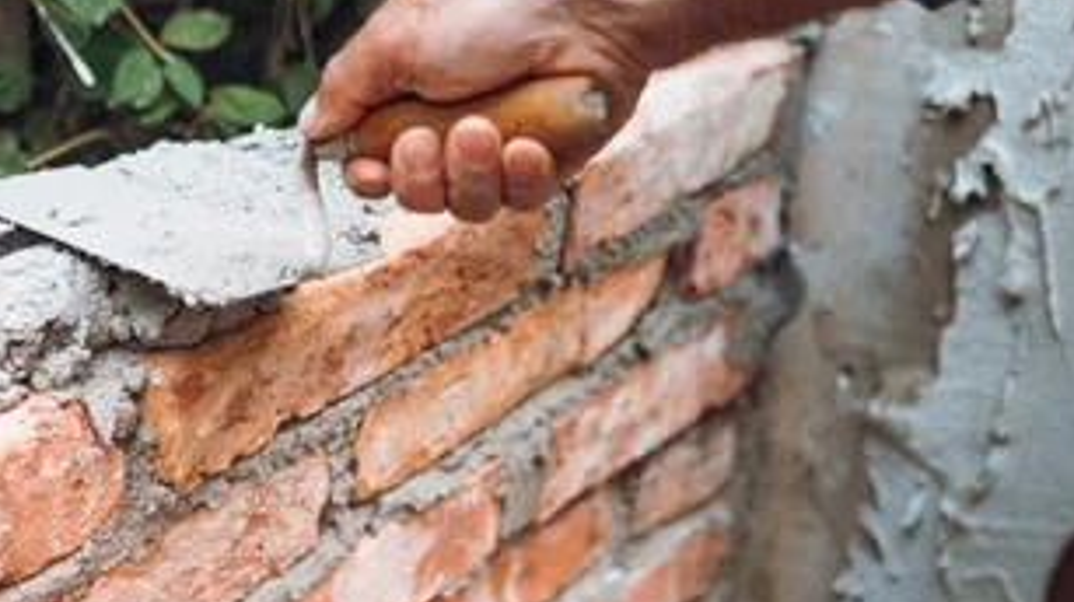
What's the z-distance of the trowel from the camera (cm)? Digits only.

108.0

